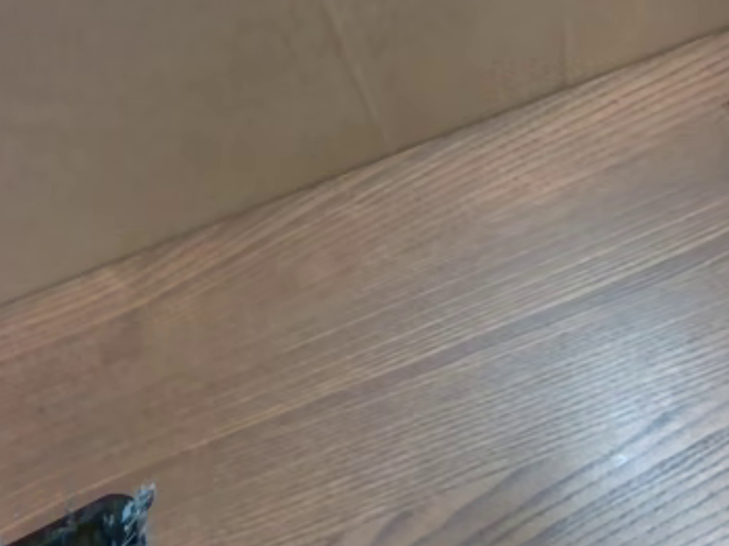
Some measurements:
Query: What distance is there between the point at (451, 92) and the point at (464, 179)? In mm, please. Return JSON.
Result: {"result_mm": 64}
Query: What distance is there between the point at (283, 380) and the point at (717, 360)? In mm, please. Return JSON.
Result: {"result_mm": 297}
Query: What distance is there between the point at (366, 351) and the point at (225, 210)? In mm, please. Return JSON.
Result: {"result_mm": 162}
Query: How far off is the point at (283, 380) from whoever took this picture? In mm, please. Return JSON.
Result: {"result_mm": 492}
